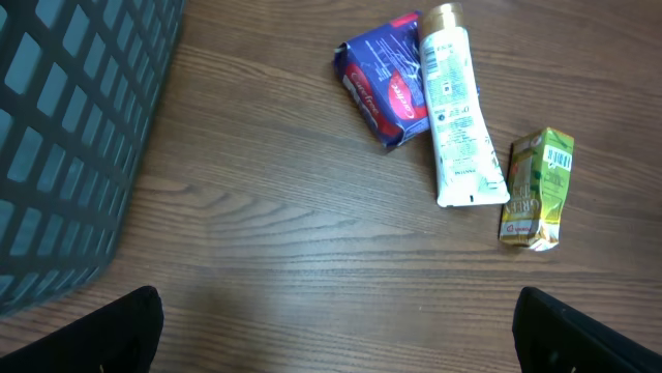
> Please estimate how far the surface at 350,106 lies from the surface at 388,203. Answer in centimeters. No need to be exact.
13 cm
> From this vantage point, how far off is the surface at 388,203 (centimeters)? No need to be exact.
39 cm
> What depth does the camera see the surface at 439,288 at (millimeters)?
376 mm
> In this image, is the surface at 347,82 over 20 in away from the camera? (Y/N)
N
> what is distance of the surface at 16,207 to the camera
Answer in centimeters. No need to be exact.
16 cm
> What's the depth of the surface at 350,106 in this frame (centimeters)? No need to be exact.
41 cm
